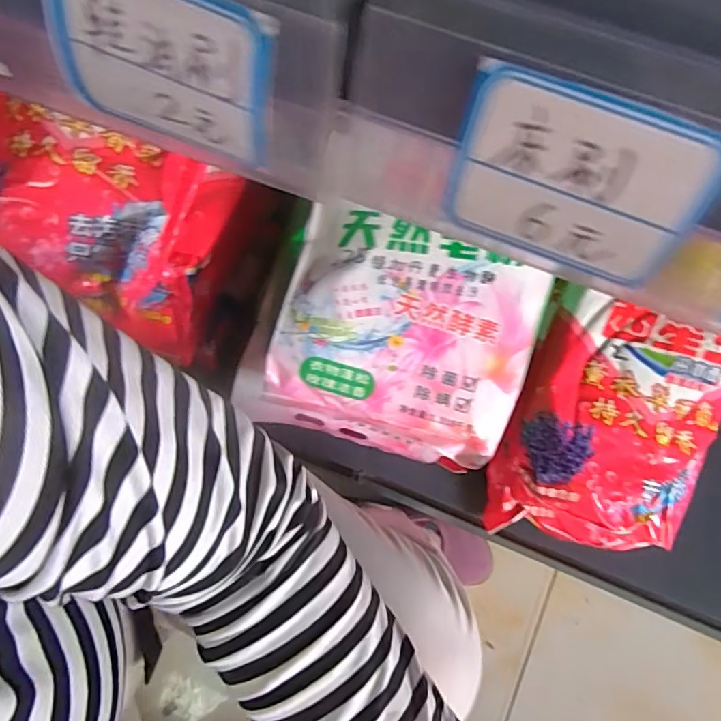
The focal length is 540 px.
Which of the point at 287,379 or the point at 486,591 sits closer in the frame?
the point at 287,379

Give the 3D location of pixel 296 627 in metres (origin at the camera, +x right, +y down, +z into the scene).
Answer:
(-0.027, 0.114, 0.223)

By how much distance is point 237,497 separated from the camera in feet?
0.700

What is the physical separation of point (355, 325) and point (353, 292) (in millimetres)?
28

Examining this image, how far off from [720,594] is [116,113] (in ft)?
2.249

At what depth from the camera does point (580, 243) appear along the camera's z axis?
123 millimetres

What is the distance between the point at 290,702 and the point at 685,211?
0.740 feet

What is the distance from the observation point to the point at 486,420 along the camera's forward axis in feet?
1.582

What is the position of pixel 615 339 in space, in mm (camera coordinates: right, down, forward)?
(246, -19, 525)

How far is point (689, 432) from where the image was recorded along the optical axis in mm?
514

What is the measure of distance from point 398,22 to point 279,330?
37.3cm

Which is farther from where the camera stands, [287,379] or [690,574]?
[690,574]

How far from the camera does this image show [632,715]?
63.8 centimetres

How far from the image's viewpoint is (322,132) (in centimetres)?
12.9

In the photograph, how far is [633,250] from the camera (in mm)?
119

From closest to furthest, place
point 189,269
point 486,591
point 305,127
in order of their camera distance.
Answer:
1. point 305,127
2. point 189,269
3. point 486,591

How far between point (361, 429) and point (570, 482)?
0.667ft

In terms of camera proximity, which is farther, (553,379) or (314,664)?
(553,379)

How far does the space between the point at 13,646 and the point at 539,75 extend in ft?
0.688

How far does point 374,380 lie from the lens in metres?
0.477

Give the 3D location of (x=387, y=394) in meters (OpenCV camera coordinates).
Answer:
(0.024, 0.031, 0.478)

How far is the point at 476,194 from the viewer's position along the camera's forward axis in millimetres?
125

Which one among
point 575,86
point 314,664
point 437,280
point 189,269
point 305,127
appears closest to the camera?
point 575,86
